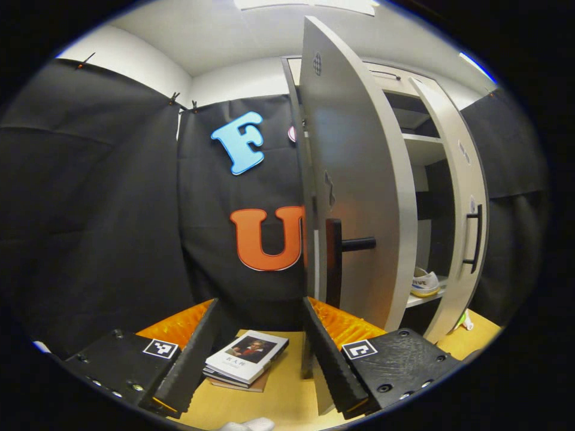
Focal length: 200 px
- Determine whether the shoe at (x=425, y=282) or the spot at pixel (x=117, y=220) is closer to the camera.
- the shoe at (x=425, y=282)
- How far does the shoe at (x=425, y=282) sit from the spot at pixel (x=117, y=220)?
- 0.935m
- Who is nearer to the camera, the spot at pixel (x=124, y=123) or the spot at pixel (x=294, y=323)?
- the spot at pixel (x=124, y=123)
- Range to the spot at pixel (x=278, y=325)?
- 0.865m
- I want to know how far the spot at pixel (x=163, y=154) is from the camera.
- 0.694m
- Which one is more in the foreground, the spot at pixel (x=248, y=301) or the spot at pixel (x=157, y=346)?
- the spot at pixel (x=157, y=346)
- Distance between the spot at pixel (x=248, y=301) and the spot at pixel (x=124, y=123) please
- 1.092m
- What is the true 3D distance from the spot at pixel (x=278, y=325) to the spot at pixel (x=163, y=154)?
- 1.128m
